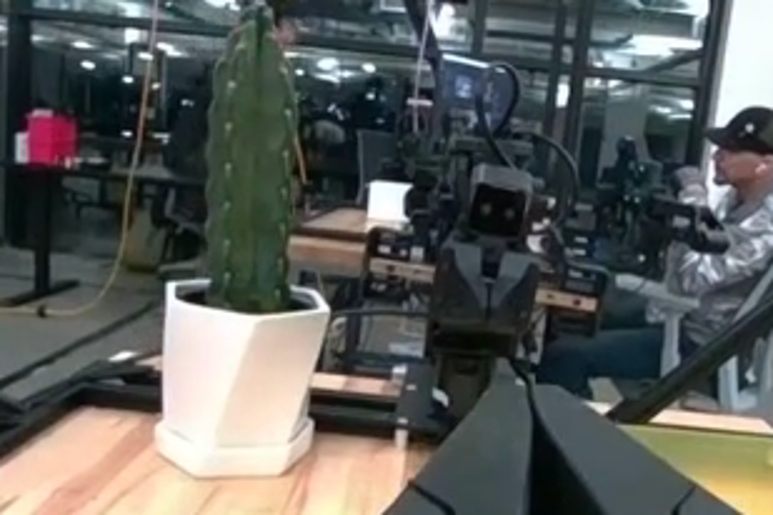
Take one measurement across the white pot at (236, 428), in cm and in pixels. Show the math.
Actual span: about 11.6 cm
Edge pixels: (165, 376), (309, 386)
Span in the image = sqrt((309 - 165)^2 + (386 - 376)^2) = 144 px
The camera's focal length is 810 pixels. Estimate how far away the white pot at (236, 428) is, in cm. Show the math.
Distance from the camera = focal length * actual span / span in the image = 810 * 11.6 / 144 = 65.2 cm
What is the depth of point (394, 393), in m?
0.88
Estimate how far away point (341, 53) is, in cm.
445.5
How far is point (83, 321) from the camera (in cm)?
410.1
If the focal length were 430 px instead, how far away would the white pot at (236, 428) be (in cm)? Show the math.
Distance from the camera = focal length * actual span / span in the image = 430 * 11.6 / 144 = 34.6 cm
